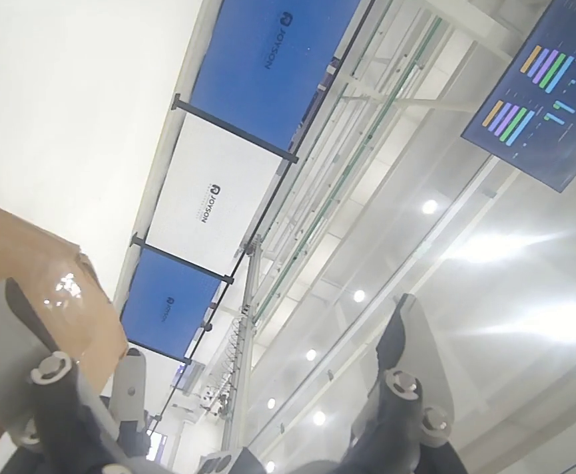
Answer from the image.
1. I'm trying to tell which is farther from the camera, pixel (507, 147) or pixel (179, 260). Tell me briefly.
pixel (179, 260)
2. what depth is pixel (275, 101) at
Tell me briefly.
Around 290 centimetres.
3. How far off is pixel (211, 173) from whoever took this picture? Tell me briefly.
The camera is 312 centimetres from pixel (211, 173).
